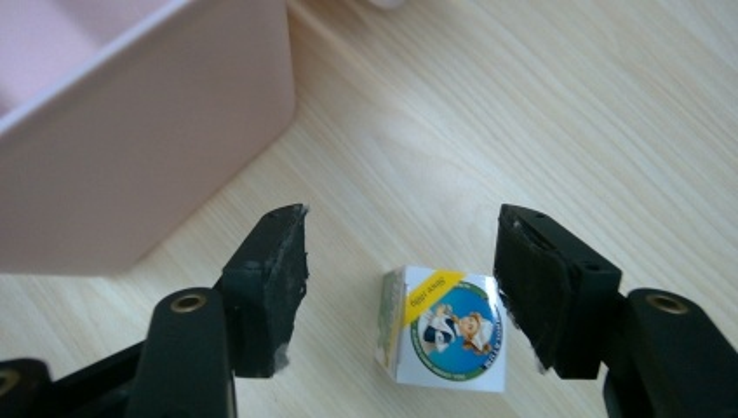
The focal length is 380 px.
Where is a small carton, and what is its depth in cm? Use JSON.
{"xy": [441, 309], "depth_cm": 15.1}
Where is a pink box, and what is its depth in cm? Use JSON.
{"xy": [147, 89], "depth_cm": 11.1}
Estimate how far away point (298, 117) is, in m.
0.23
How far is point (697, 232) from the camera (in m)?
0.24
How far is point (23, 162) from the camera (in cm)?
9.8
